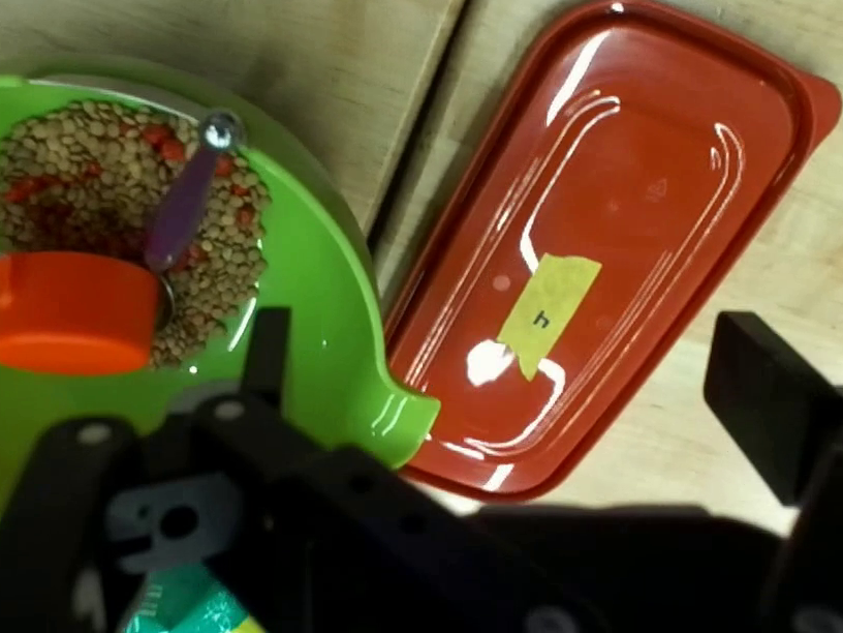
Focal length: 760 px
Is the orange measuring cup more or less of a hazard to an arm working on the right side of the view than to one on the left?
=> less
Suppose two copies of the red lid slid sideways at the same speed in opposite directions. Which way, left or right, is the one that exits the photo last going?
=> left
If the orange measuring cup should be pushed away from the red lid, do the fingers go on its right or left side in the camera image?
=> right
